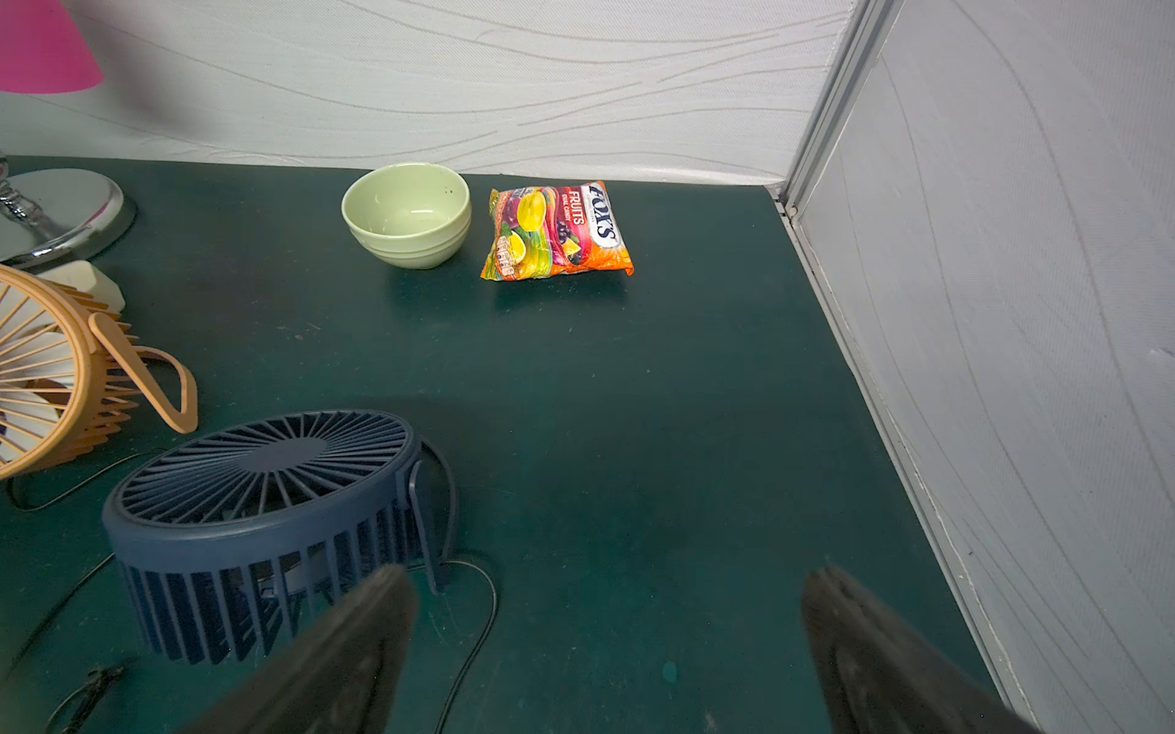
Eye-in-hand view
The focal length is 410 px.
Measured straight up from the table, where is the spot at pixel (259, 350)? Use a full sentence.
The spot at pixel (259, 350) is 0.0 inches above the table.
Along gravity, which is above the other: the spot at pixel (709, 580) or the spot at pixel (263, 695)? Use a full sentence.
The one that's higher is the spot at pixel (263, 695).
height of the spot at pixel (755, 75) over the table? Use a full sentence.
Relative to the table, the height of the spot at pixel (755, 75) is 4.9 inches.
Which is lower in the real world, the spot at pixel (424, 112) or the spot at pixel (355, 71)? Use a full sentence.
Of the spot at pixel (424, 112) and the spot at pixel (355, 71), the spot at pixel (424, 112) is lower.
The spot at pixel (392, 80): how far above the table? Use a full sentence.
Relative to the table, the height of the spot at pixel (392, 80) is 3.9 inches.
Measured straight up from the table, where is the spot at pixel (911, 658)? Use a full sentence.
The spot at pixel (911, 658) is 9.8 inches above the table.
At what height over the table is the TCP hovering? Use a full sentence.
To bring its tips level with the table, the hand must descend 8.4 inches.
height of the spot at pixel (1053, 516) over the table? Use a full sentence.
Measured up from the table, the spot at pixel (1053, 516) is at 1.8 inches.
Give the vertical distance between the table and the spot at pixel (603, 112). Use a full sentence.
Relative to the table, the height of the spot at pixel (603, 112) is 3.0 inches.
